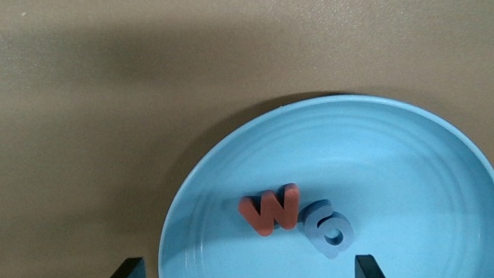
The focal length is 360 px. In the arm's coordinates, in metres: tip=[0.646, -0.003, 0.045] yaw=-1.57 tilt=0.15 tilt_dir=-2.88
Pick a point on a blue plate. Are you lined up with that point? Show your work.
Blue plate: at (421, 196)
Where the gripper would land: (252, 219)
Offset right in the picture ~ 0.100 m
Offset up in the picture ~ 0.007 m
Picture right, in the arm's axes = (cos(yaw), sin(yaw)) = (cos(-1.57), sin(-1.57)) = (0.001, -1.000)
Picture up, in the arm's axes = (-sin(yaw), cos(yaw)) = (1.000, 0.001)
Move = offset right * picture right + offset up * picture up = 0.100 * (0.001, -1.000) + 0.007 * (1.000, 0.001) = (0.007, -0.100) m
New position = tip + move = (0.646, -0.003) + (0.007, -0.100) = (0.653, -0.103) m
Distance to move = sqrt(0.007**2 + (-0.100)**2) = 0.100 m
Lined up (within 0.02 m)? 0.100 >= 0.02, so no
